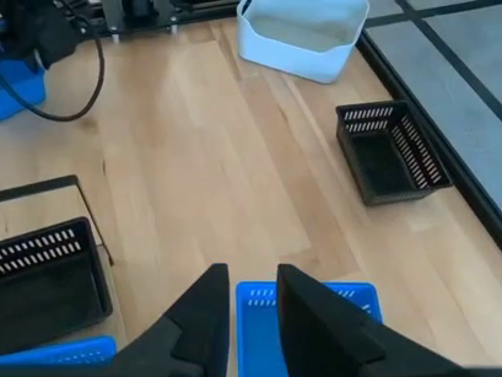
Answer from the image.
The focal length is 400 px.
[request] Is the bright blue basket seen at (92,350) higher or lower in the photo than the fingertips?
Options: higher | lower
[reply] lower
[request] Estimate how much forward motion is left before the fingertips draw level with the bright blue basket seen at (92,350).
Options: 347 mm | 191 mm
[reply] 191 mm
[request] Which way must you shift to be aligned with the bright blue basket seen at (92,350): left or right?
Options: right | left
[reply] left
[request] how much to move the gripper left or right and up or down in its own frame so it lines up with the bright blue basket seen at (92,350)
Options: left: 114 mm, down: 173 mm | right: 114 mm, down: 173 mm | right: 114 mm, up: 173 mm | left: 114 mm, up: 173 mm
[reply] left: 114 mm, down: 173 mm
